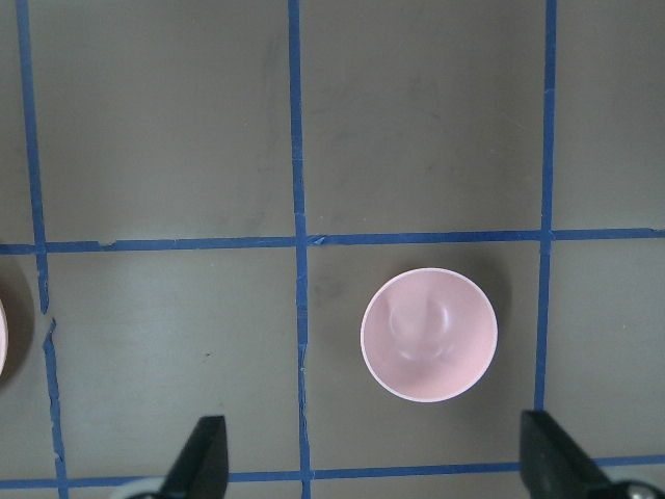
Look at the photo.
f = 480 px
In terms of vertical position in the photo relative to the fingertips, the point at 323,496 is further down.
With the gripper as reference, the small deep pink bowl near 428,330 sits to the right.
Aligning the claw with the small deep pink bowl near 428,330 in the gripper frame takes 3.0 inches to the right and 2.0 inches down.
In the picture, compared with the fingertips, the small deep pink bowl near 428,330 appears higher.
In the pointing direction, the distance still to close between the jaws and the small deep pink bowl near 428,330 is 12.1 inches.
